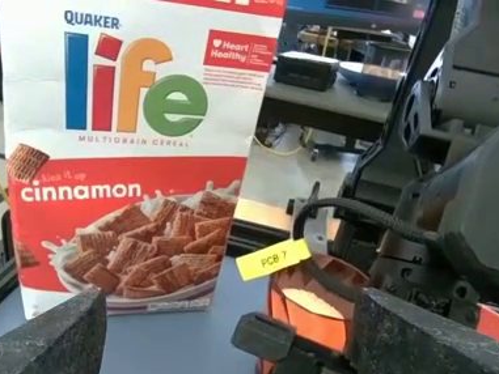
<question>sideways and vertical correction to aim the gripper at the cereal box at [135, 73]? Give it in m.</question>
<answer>0.054m to the left and 0.064m up, then it's aligned.</answer>
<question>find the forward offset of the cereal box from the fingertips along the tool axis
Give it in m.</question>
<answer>0.228m or so.</answer>
